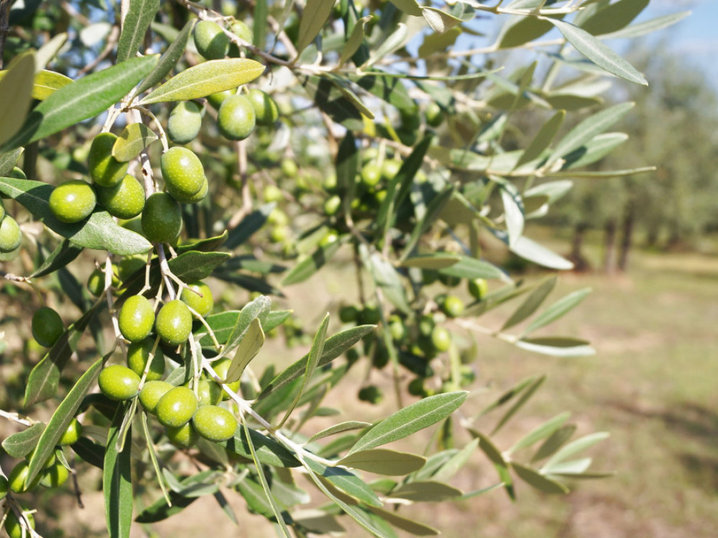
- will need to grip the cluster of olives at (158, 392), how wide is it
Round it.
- 2 inches.
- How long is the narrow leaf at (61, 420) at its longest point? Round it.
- 2 inches.
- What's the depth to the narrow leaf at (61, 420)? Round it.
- 13 inches.
